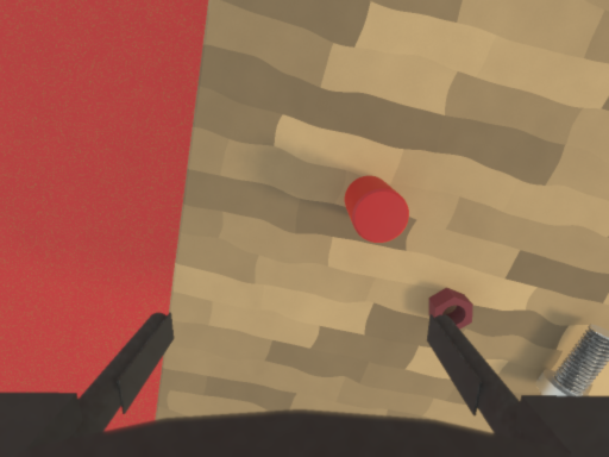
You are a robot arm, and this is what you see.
What's the camera depth reading for the nut seen at (452, 299)? -> 21.8 cm
how far away is the cylinder seen at (376, 210) from the camera in this shot -> 16.9 cm
What's the distance between the cylinder seen at (376, 210) and the bolt seen at (578, 365)? -> 20.0 cm
